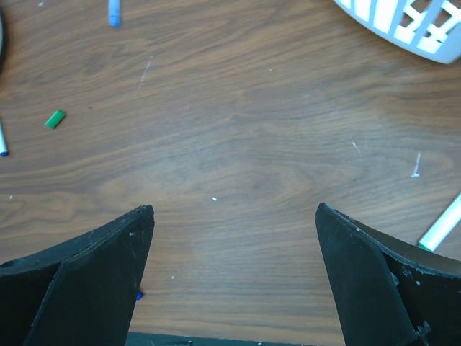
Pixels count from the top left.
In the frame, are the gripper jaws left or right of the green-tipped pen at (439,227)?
left
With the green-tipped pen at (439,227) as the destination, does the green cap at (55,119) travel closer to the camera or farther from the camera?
closer
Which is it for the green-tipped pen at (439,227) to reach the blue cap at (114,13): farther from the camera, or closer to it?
farther
